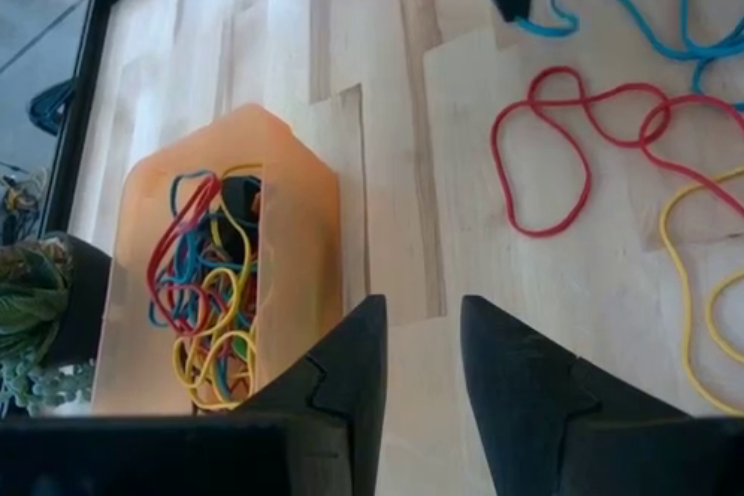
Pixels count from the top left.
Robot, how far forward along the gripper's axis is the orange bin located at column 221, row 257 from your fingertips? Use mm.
150
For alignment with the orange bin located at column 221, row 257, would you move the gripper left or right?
left
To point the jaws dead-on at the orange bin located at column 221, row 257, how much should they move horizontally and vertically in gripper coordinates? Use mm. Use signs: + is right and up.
[-99, -50]
